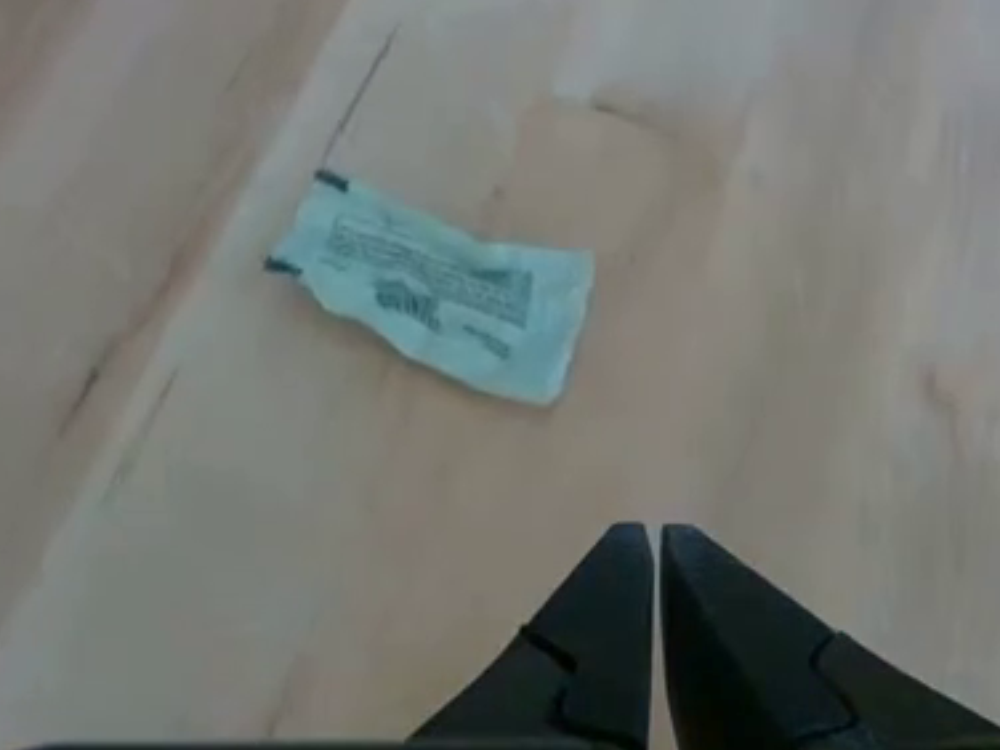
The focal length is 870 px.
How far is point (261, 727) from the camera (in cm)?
13.9
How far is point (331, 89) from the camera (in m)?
0.177
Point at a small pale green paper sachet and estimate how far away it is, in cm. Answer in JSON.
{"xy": [474, 304], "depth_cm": 16.3}
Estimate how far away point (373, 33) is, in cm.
18.3
